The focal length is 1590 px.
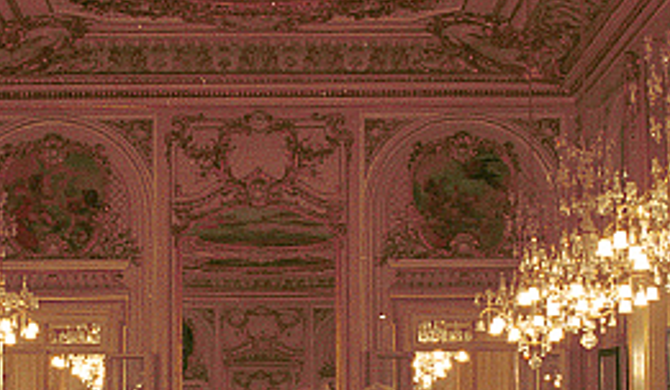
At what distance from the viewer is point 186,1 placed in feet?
66.3

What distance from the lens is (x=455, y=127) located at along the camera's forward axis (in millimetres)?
21967

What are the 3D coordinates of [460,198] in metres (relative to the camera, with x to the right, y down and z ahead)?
(1.73, 0.05, 21.93)

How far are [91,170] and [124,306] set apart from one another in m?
1.93

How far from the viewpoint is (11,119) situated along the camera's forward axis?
21808mm

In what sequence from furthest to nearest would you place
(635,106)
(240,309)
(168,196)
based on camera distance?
(240,309) > (168,196) > (635,106)

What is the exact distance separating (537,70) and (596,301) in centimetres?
781

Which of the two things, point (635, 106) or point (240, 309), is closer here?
point (635, 106)

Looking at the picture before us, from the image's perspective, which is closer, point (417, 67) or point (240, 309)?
point (417, 67)

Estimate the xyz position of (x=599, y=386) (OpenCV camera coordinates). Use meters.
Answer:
(3.39, 2.46, 20.49)

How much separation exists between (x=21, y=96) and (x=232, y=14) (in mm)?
3271

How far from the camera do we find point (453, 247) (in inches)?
860

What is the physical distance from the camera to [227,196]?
2166 cm

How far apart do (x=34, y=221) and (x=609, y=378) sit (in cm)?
805

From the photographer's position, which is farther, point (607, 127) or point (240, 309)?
point (240, 309)

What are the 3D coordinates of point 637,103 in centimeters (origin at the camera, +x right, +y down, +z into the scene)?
(342, -103, 1810)

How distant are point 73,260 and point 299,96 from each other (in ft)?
12.6

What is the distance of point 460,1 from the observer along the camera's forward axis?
20.4 m

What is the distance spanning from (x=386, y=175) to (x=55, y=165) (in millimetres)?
4558

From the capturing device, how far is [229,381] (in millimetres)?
36971

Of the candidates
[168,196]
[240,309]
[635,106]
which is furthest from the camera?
[240,309]

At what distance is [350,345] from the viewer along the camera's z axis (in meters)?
21.6

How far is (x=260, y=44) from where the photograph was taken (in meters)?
21.8
